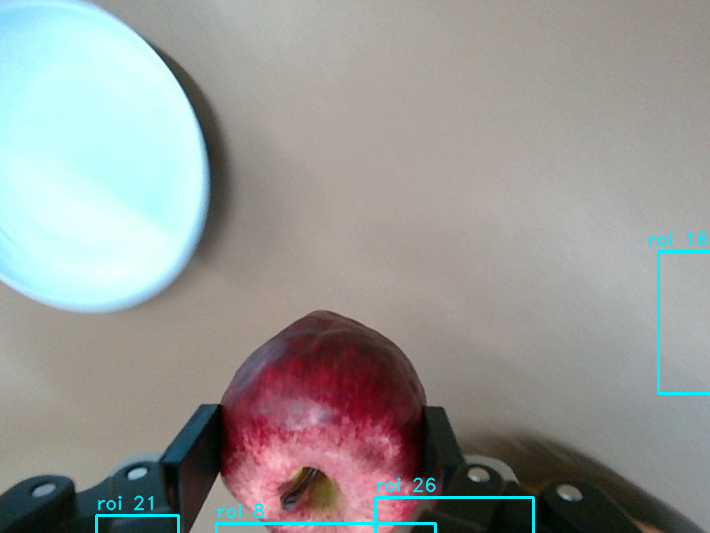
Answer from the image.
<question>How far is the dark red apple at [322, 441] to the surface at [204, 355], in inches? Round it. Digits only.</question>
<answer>10</answer>
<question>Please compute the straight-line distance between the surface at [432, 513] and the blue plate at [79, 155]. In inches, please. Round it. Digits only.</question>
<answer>13</answer>
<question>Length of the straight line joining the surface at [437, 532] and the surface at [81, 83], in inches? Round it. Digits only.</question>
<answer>13</answer>
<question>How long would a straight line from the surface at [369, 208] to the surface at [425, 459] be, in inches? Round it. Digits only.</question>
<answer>8</answer>
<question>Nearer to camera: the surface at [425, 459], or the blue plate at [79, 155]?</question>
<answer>surface at [425, 459]</answer>
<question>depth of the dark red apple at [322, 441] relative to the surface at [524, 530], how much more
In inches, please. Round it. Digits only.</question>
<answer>1</answer>
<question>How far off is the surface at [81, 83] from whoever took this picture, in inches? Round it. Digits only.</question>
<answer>12</answer>
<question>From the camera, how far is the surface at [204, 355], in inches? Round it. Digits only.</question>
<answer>14</answer>
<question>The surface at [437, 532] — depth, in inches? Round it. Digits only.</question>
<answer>3</answer>
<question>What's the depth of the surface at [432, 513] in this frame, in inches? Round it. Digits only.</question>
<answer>4</answer>
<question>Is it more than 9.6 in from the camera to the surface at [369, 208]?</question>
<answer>yes</answer>
